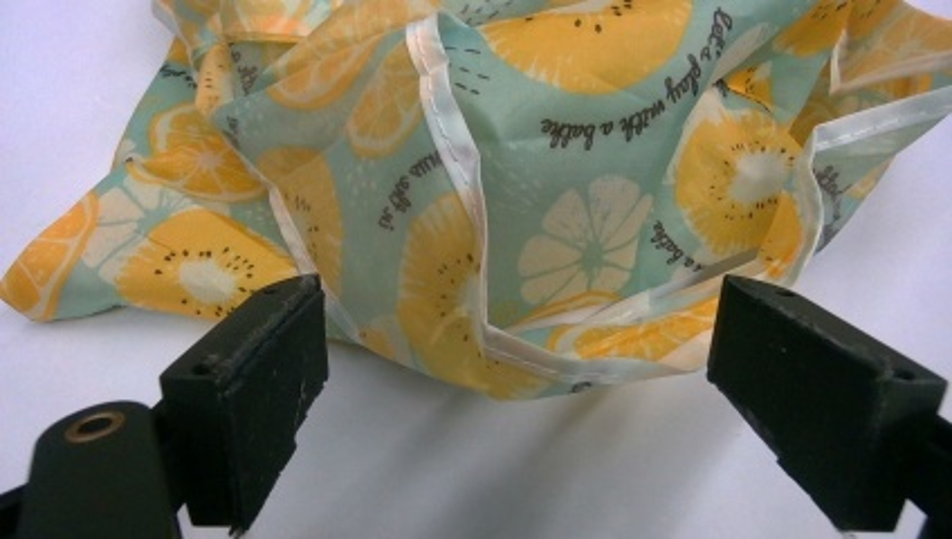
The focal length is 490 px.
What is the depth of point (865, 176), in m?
0.132
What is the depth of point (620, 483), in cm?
13.0
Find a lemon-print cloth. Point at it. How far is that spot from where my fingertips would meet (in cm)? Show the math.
Where the fingertips would meet: pixel (517, 301), depth: about 11.4 cm
Lemon-print cloth: pixel (519, 162), depth: about 10.6 cm
Ahead = object depth - fingertip depth = 10.6 - 11.4 = -0.8 cm
Right of the fingertips: about 0.0 cm
Down from the fingertips: about -3.1 cm
Distance = sqrt(ahead^2 + right^2 + down^2) = sqrt((-0.8)^2 + 0.0^2 + (-3.1)^2) = 3.2 cm
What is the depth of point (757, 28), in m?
0.116
